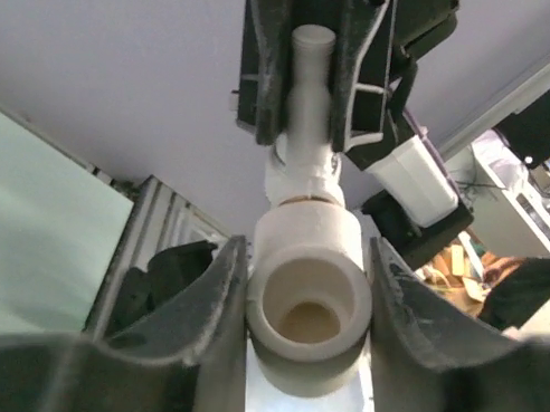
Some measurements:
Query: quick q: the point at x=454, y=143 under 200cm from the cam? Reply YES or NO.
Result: YES
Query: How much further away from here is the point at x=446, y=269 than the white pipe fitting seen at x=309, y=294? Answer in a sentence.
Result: The additional distance from the camera to the point at x=446, y=269, beyond the white pipe fitting seen at x=309, y=294, is 388.2cm.
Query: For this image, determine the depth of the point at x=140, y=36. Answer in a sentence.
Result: The point at x=140, y=36 lies at roughly 68.8cm from the camera.
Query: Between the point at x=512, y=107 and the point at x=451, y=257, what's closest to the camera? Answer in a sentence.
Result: In the depth comparison of the point at x=512, y=107 and the point at x=451, y=257, the closer one is the point at x=512, y=107.
